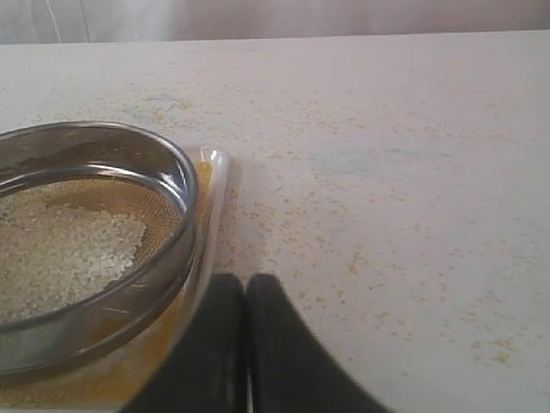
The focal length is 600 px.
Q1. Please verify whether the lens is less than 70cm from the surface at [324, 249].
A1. Yes

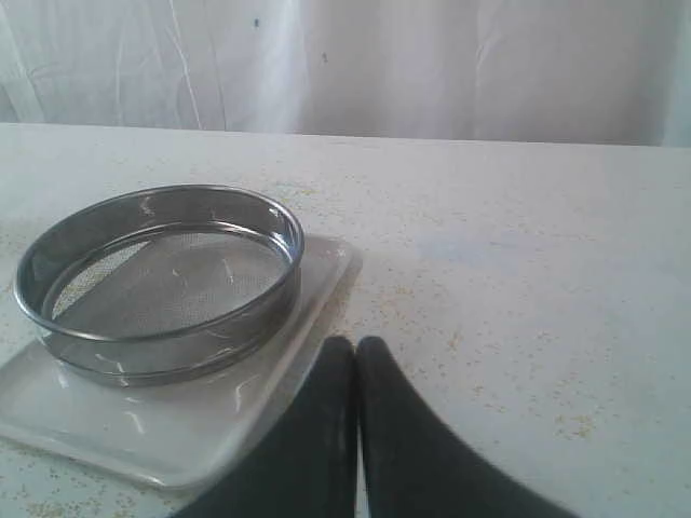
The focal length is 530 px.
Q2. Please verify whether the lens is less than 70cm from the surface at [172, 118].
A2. No

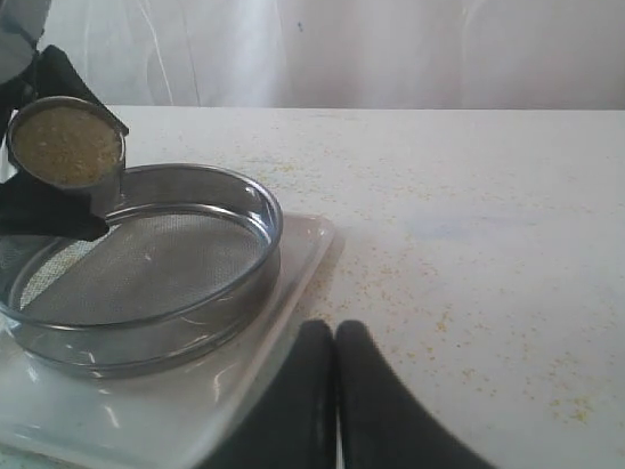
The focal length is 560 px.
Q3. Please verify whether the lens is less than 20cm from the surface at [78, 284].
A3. No

